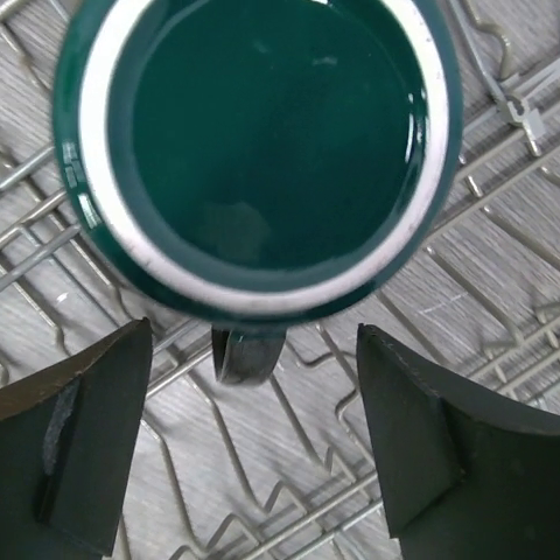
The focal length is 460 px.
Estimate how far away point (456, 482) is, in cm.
7.0
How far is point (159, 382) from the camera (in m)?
0.197
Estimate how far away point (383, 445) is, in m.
0.112
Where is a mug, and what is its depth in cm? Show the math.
Location: (259, 140)
Edge pixels: (67, 192), (448, 192)
Size in the image = 448 - 67 = 381 px
Real size ≈ 7.5 cm
Distance = focal length × real size / size in the image = 460 × 7.5 / 381 = 9.1 cm
